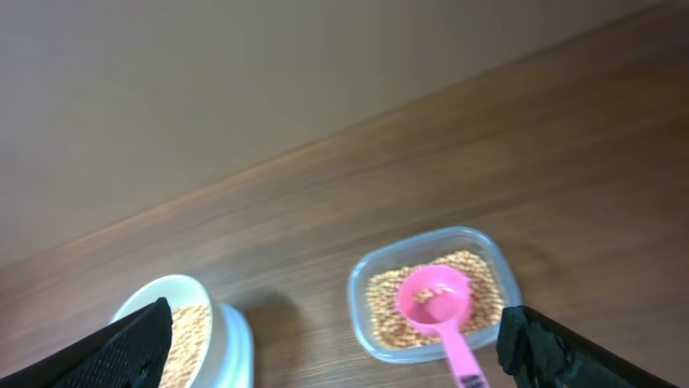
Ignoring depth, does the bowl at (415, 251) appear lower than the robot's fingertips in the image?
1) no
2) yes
1) no
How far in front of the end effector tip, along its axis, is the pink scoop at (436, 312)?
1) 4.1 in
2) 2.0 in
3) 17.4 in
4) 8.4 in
4) 8.4 in
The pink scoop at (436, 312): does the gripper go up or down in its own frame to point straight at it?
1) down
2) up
1) down
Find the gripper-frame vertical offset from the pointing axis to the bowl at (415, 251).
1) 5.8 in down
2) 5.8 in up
1) 5.8 in down
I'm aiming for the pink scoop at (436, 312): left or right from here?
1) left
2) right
2) right
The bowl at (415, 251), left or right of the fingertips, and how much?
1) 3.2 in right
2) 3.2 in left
1) 3.2 in right
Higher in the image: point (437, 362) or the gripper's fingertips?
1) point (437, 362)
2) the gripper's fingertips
2) the gripper's fingertips
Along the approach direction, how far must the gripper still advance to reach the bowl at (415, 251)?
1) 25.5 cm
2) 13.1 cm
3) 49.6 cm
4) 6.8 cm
1) 25.5 cm
